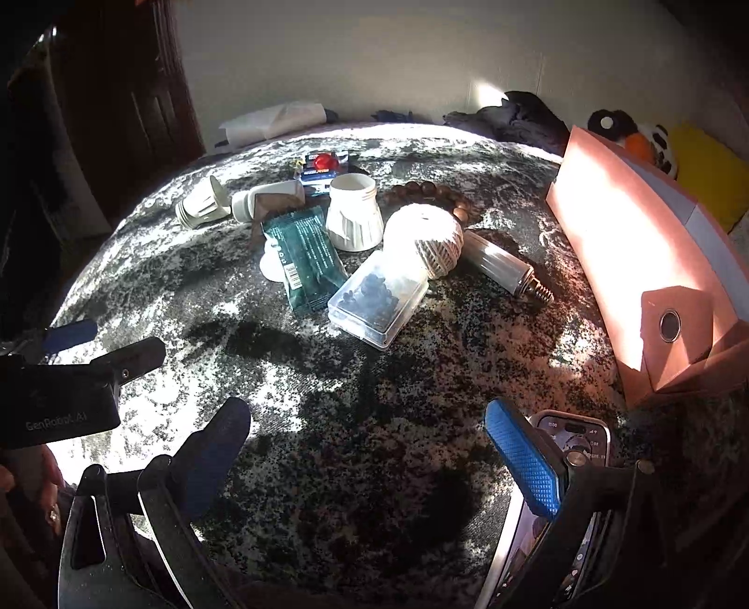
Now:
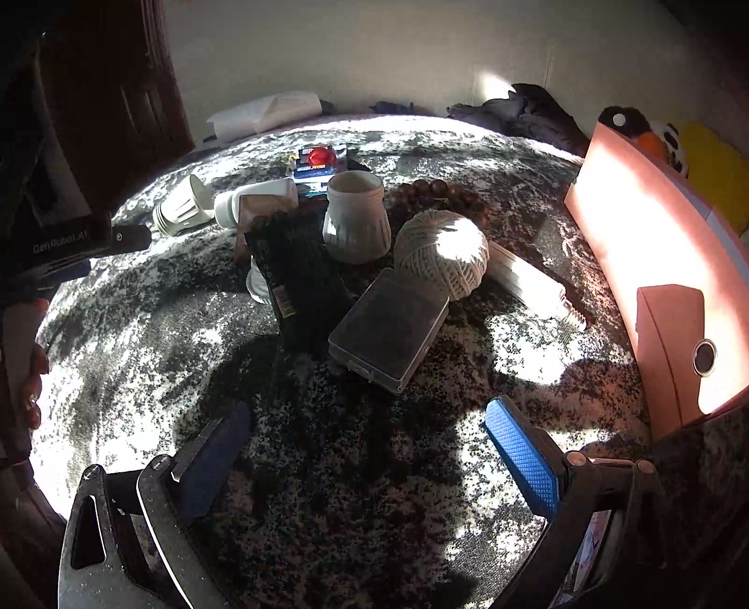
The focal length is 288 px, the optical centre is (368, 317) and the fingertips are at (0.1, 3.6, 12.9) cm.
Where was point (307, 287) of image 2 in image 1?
[312, 267]
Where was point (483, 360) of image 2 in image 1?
[459, 326]
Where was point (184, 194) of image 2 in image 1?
[204, 192]
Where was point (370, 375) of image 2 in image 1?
[362, 333]
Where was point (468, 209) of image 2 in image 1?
[452, 206]
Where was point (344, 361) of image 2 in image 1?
[340, 322]
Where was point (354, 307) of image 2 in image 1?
[349, 281]
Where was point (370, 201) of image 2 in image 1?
[365, 198]
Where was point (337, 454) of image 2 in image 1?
[332, 398]
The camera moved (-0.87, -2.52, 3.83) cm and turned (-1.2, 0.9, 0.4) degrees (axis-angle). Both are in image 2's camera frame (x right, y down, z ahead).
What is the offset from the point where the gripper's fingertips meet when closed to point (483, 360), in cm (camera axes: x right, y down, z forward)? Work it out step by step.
In image 1: (459, 326)
Lens distortion: small
Without the rotation = (459, 326) rotated by (1.2, -0.9, -0.4) degrees = (454, 319)
Shift in y = 319 - 360 = -41 px
Pixels from centre = 319 - 317 = 2 px
Depth = (focal length * move down - pixels from centre * move ahead) / shift = (288 * (-2.52) - 2 * 3.83) / (-41) = (-725.76 - 7.66) / (-41) = -733.42 / (-41) = 17.9 cm
Right of the camera: about 7.7 cm
Down from the camera: about 2.8 cm
Offset = (right, down, depth) - fingertips = (7.7, 2.8, 17.9) - (0.1, 3.6, 12.9) = (7.6, -0.8, 5.0) cm
Between the fingers? no
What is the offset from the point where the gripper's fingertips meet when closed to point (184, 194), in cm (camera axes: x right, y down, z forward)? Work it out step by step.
In image 1: (204, 192)
Lens distortion: too large to triangulate
Estimated depth: about 22.5 cm
Right of the camera: about -18.5 cm
Down from the camera: about -12.3 cm
Offset = (right, down, depth) - fingertips = (-18.5, -12.3, 22.5) - (0.1, 3.6, 12.9) = (-18.6, -15.9, 9.6) cm
Between the fingers? no
